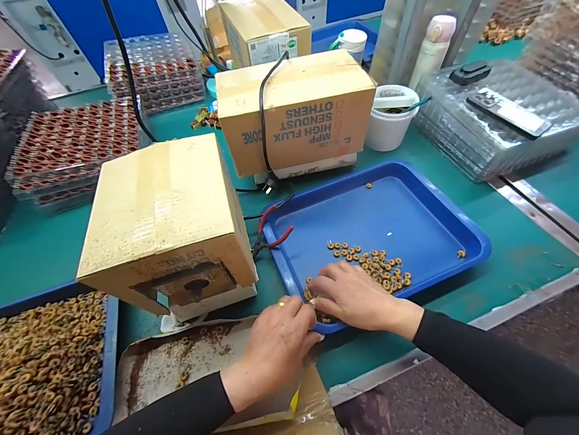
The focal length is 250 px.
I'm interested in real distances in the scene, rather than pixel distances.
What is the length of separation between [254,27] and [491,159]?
2.179 feet

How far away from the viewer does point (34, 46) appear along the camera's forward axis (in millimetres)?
1768

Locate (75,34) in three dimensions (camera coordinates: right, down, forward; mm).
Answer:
(-1640, -1399, 1883)

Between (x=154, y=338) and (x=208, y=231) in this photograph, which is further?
(x=154, y=338)

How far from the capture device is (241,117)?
1.466 ft

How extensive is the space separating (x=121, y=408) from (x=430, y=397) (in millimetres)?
1036

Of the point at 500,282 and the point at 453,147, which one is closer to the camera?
the point at 500,282

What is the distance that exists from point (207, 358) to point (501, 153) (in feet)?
2.285

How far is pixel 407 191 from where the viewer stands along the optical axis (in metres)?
0.582

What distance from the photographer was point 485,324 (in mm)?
415

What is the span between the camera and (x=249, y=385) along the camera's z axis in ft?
1.022

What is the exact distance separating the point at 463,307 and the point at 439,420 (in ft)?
2.535

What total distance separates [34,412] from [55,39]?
2.593 m

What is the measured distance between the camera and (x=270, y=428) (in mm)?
353

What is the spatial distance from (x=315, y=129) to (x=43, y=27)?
2.479 m

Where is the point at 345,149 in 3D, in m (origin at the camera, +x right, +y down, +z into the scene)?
(0.129, -0.157, 0.565)

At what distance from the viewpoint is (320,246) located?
0.557 metres

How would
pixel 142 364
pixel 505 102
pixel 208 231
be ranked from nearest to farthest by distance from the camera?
pixel 208 231 < pixel 142 364 < pixel 505 102

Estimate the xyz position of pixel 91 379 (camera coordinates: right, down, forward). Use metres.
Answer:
(-0.317, 0.257, 0.394)

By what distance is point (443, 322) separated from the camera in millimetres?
339

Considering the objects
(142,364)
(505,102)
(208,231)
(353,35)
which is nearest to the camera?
(208,231)

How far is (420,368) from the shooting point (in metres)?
0.987

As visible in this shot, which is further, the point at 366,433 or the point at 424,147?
the point at 424,147
